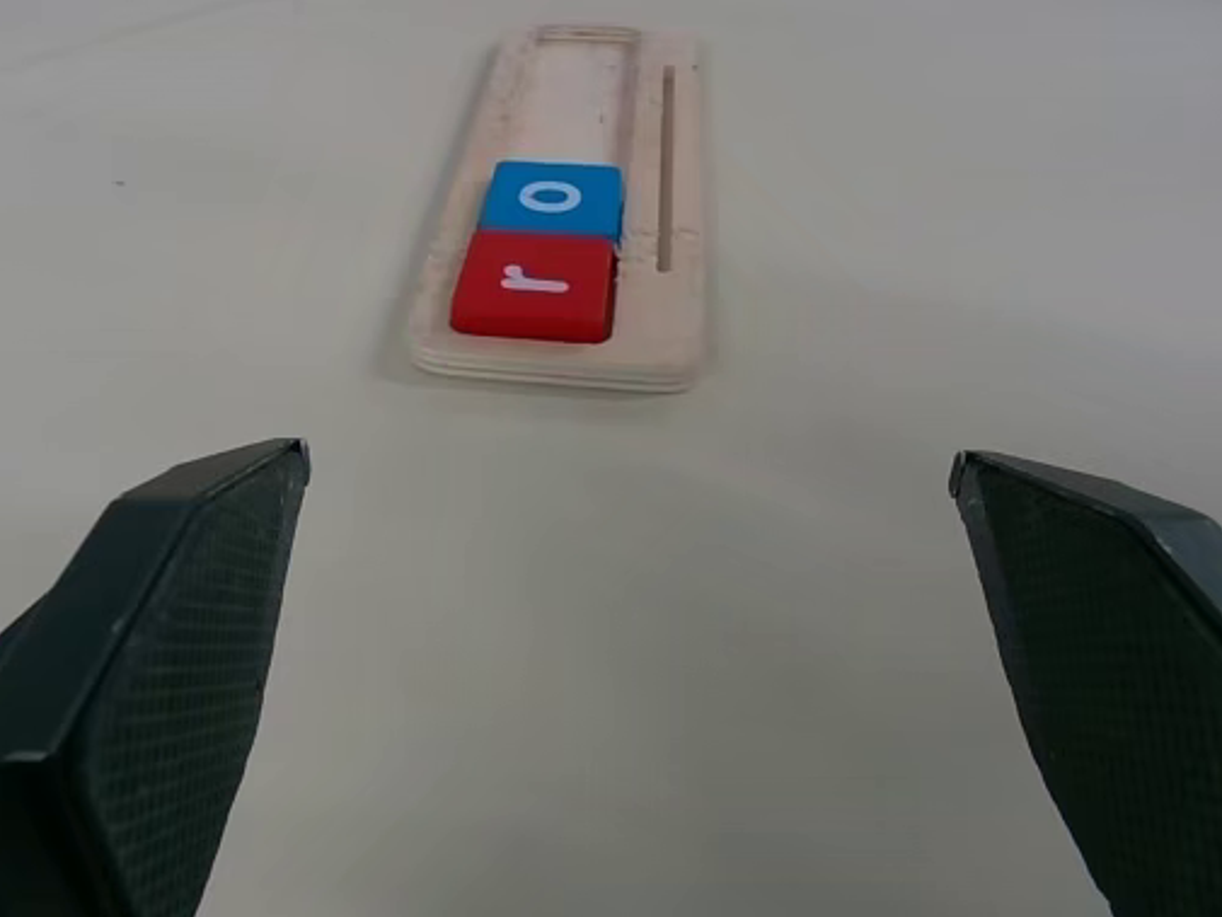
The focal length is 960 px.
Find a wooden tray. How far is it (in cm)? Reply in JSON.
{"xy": [577, 93], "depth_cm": 27.6}
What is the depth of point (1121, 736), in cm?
7.4
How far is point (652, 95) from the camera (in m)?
0.275
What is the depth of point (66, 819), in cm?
5.7
